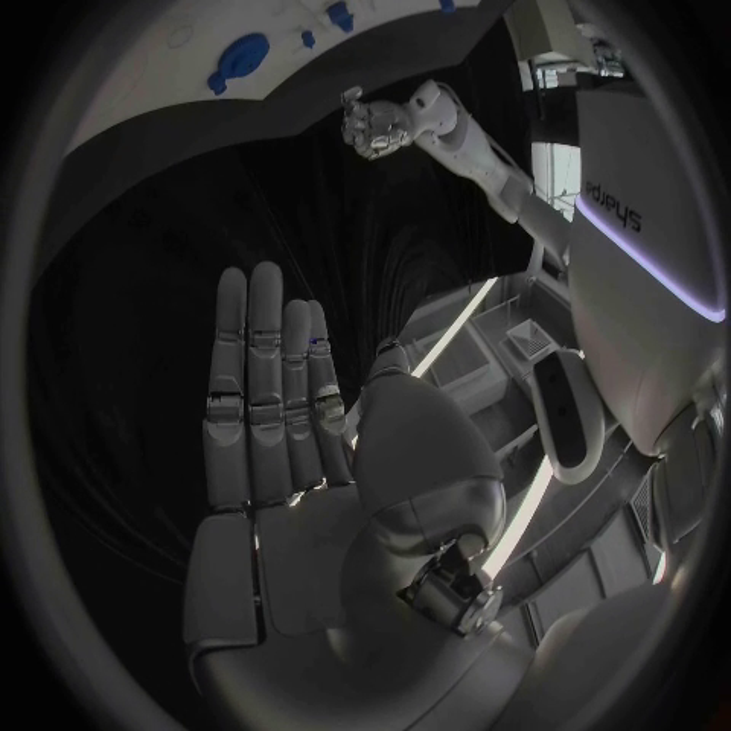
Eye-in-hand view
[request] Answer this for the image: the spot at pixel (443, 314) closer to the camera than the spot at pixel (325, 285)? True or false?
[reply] false
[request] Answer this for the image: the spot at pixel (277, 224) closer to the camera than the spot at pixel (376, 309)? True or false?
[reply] true
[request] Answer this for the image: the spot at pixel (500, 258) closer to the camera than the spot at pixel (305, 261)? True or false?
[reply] false
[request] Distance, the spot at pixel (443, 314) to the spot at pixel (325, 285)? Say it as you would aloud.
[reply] two hundred fourteen centimetres
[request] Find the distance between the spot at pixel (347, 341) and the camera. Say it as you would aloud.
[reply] one hundred five centimetres
